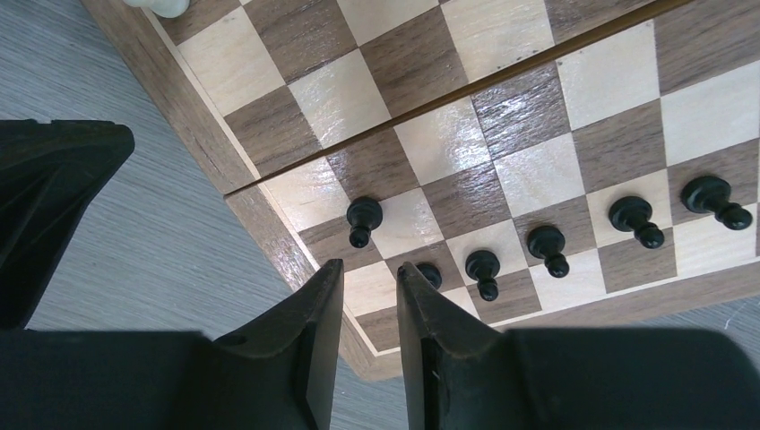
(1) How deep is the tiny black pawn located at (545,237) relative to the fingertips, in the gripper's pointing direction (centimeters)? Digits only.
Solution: 1.8
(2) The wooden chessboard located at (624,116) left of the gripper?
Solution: No.
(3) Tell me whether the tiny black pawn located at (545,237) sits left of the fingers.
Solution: No.
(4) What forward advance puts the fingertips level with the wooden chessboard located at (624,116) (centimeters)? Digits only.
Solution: 3.7
